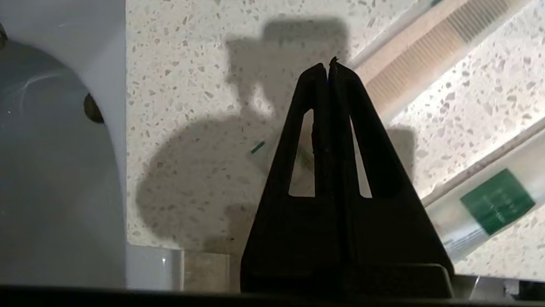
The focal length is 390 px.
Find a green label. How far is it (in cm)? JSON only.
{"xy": [498, 201], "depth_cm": 18.7}
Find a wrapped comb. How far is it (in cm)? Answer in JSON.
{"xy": [438, 38], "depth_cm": 19.9}
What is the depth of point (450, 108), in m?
0.202
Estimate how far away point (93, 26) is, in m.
0.484
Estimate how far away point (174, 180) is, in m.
0.232
